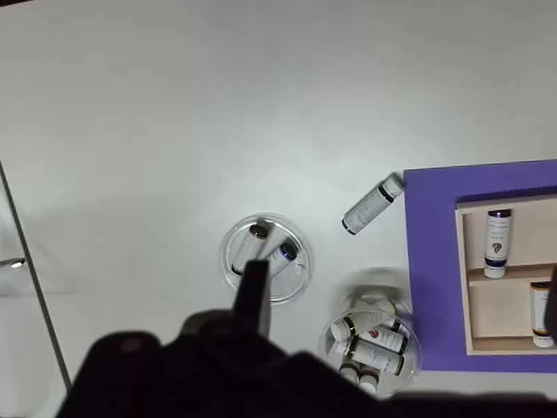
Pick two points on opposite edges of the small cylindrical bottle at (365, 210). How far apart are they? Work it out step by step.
True size ≈ 8.5 cm
Endpoints: (345, 228), (400, 180)
Size in pixels = sqrt((400 - 345)^2 + (228 - 180)^2) = 73 px
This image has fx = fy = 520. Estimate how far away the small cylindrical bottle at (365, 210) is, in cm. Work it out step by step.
Depth = focal length * true size / size in pixels = 520 * 8.5 / 73 = 60.5 cm
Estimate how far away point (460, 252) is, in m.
0.574
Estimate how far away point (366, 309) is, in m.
0.591
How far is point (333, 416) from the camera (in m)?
0.082
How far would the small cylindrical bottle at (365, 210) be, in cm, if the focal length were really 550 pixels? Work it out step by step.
Depth = focal length * true size / size in pixels = 550 * 8.5 / 73 = 64.0 cm
